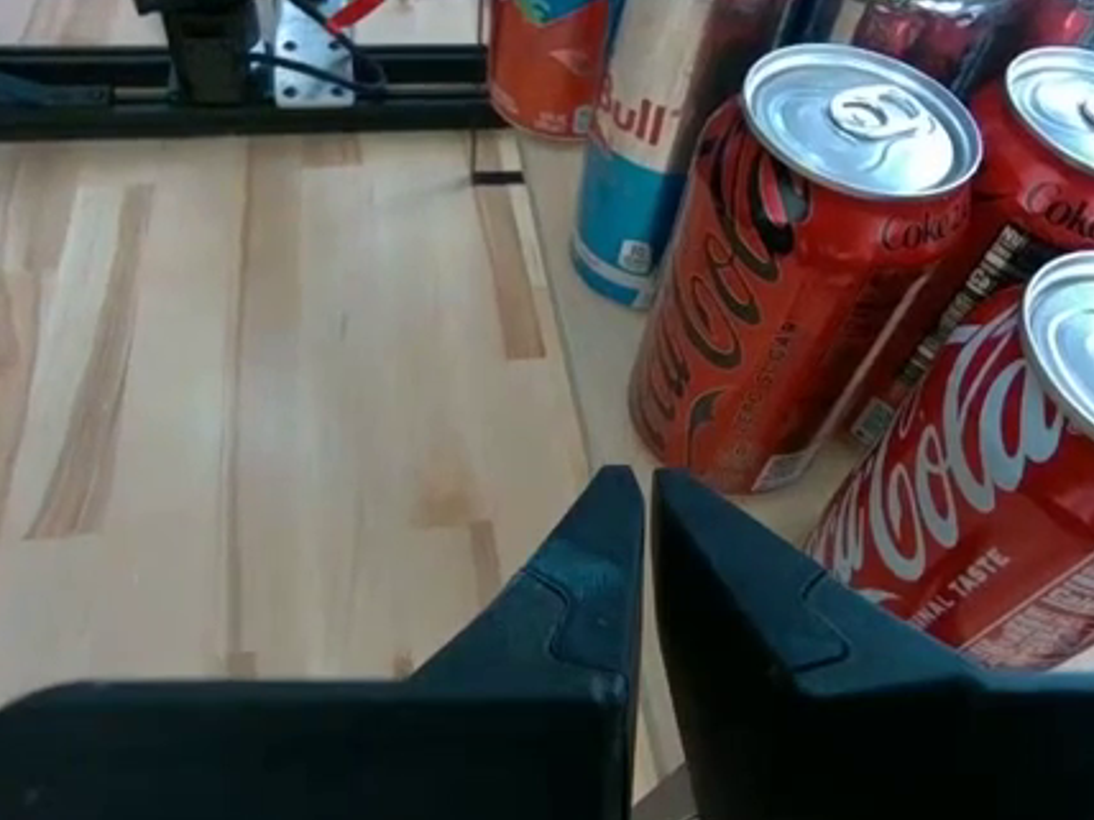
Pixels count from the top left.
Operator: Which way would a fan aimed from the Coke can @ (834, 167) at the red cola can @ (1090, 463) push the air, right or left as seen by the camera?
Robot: right
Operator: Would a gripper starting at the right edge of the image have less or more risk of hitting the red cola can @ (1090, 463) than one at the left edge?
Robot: more
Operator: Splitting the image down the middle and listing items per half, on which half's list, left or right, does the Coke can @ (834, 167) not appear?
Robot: left
